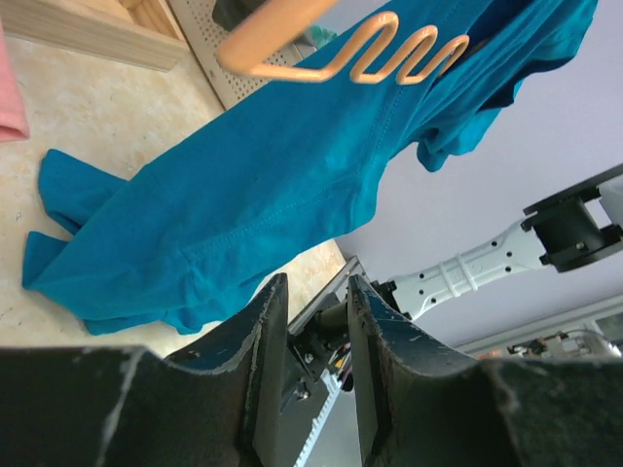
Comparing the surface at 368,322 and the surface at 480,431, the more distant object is the surface at 368,322.
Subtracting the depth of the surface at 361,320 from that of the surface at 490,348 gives 73.6 cm.
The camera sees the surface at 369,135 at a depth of 23.2 cm.
